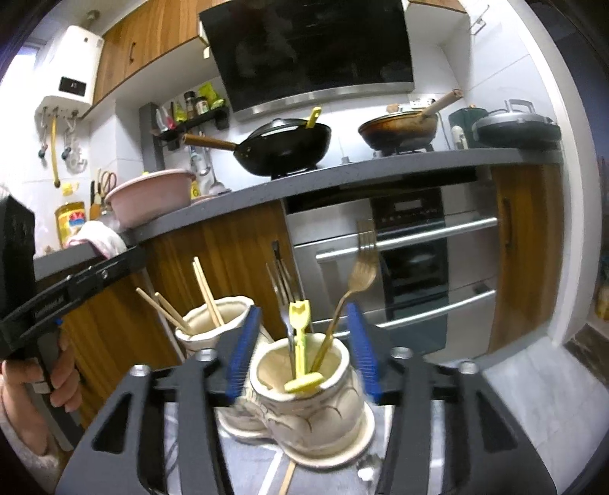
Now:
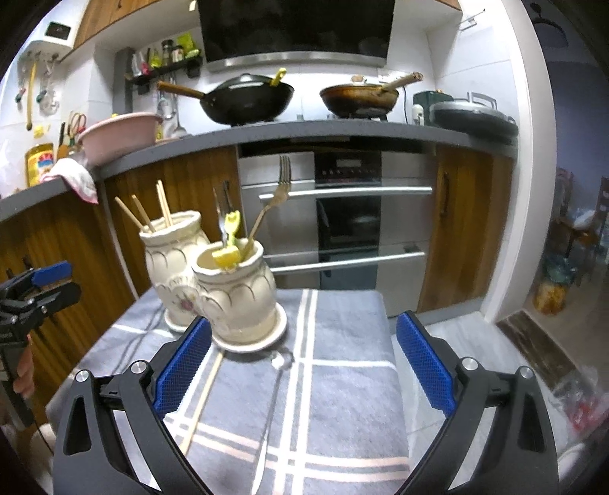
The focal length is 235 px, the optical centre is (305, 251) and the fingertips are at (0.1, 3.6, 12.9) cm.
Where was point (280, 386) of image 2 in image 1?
out of view
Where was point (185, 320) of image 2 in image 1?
[244, 423]
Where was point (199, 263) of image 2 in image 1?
[261, 375]
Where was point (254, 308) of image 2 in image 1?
[339, 426]
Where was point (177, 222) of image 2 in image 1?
[225, 315]
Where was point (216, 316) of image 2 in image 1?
[289, 438]
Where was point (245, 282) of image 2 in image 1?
[329, 403]
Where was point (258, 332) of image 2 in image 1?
[341, 443]
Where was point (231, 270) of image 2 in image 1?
[310, 395]
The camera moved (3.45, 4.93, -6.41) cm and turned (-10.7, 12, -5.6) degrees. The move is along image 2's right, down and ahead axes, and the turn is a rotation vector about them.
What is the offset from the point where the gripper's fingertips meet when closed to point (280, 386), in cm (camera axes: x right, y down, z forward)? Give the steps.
Same point in image 1: out of view, so can't triangulate
Depth by eye ~ 21.7 cm
Right of the camera ~ -2.6 cm
Down from the camera ~ 14.1 cm
Offset = (right, down, depth) - fingertips = (-2.6, 14.1, 21.7) - (0.1, 3.6, 12.9) = (-2.7, 10.5, 8.8) cm
Would closing now pinch that exact spot? no
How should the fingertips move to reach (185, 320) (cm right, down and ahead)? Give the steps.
Same point in image 1: (244, 423)
Lens distortion: too large to triangulate
Depth by eye ~ 27.0 cm
Right of the camera ~ -15.6 cm
Down from the camera ~ 8.9 cm
Offset = (right, down, depth) - fingertips = (-15.6, 8.9, 27.0) - (0.1, 3.6, 12.9) = (-15.7, 5.3, 14.1) cm
Would closing now pinch that exact spot? no
